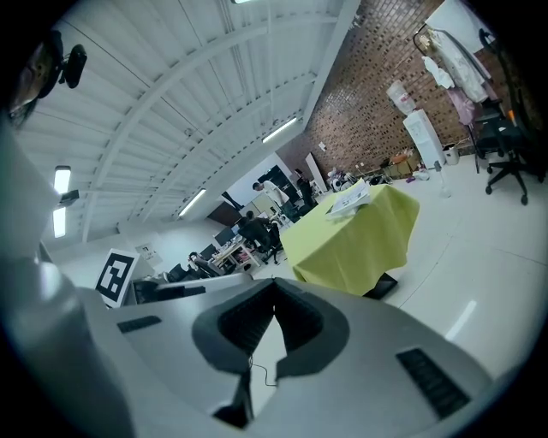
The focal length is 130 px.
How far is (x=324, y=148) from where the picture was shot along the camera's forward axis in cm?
413.0

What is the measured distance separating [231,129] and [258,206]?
321.3cm

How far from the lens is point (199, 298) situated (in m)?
0.067

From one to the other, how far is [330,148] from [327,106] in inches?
55.67

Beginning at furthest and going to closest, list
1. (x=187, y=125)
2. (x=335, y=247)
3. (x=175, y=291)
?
(x=187, y=125)
(x=335, y=247)
(x=175, y=291)

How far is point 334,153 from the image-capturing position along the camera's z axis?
3.812 meters

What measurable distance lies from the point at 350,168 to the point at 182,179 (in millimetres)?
4875

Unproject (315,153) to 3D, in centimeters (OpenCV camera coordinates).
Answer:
(169.2, -258.0, 478.8)

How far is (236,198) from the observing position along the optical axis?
523.5cm

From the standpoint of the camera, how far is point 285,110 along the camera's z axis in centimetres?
320.3

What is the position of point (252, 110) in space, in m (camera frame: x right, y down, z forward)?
(-0.448, -2.254, 2.267)

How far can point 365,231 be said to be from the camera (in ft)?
1.758

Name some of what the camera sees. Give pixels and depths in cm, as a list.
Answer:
- books [351, 201]: 54.2 cm

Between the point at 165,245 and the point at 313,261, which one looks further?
the point at 165,245

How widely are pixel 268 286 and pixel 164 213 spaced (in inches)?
198.65

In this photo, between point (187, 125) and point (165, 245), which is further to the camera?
point (165, 245)

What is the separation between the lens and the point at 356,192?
0.559 meters

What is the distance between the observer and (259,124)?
10.297ft
